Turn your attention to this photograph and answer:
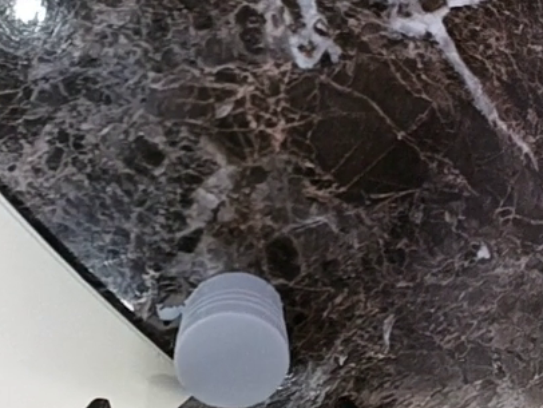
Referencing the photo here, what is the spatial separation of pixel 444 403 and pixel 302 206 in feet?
0.244

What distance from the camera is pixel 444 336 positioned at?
0.114 meters

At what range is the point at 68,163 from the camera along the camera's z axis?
3.84 inches

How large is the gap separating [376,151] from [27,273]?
0.088 metres

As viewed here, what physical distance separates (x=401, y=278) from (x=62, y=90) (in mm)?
92

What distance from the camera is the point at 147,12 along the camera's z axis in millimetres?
91

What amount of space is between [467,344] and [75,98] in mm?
118

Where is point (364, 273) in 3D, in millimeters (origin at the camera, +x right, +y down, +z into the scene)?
(22, 17, 108)

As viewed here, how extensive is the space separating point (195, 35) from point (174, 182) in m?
0.033

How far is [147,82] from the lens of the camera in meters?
0.095

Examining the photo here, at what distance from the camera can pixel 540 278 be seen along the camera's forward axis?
0.113m

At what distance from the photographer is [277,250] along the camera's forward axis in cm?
10.5

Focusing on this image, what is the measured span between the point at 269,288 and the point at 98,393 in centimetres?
5.5

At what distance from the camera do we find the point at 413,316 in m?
0.112

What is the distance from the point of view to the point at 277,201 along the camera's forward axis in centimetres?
10.3

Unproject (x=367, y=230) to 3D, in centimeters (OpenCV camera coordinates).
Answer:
(2.2, 0.6, 10.6)

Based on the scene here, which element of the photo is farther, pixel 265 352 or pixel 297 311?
pixel 297 311

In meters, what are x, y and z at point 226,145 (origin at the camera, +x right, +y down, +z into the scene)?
(-0.010, -0.013, 0.099)

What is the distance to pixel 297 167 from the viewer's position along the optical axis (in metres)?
0.101
